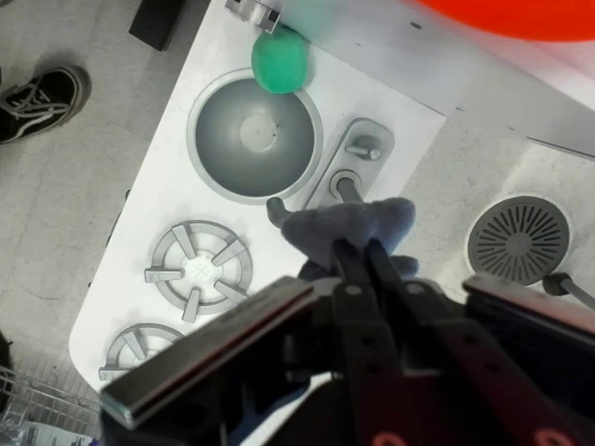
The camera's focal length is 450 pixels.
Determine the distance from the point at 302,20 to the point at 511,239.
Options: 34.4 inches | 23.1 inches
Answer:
34.4 inches
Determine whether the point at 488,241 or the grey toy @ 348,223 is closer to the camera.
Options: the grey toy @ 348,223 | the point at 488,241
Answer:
the grey toy @ 348,223
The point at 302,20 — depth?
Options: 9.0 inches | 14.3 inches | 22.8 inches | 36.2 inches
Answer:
14.3 inches
